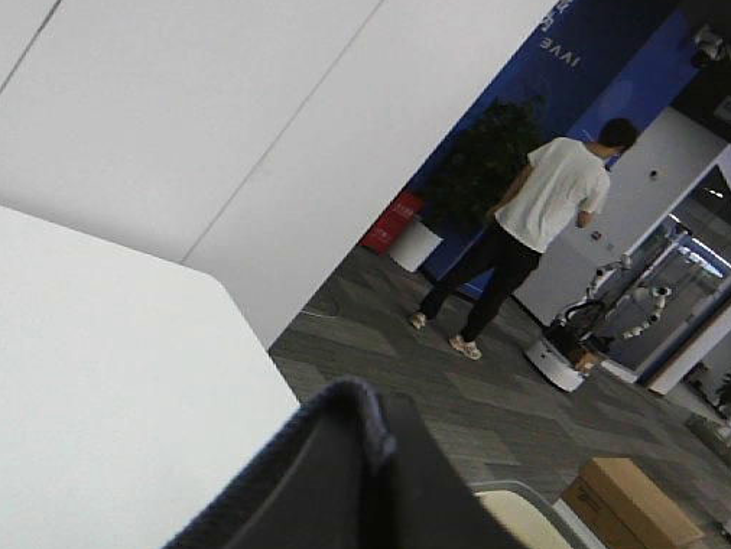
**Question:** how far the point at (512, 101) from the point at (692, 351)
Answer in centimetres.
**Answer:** 306.7 cm.

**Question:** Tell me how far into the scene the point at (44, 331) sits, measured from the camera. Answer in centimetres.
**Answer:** 77.6 cm.

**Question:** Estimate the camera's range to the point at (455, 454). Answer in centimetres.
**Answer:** 330.6 cm.

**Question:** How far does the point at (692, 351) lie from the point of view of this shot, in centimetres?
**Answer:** 676.6 cm.

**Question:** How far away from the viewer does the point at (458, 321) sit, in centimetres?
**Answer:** 536.1 cm.

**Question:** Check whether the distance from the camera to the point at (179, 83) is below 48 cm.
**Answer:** Nope.

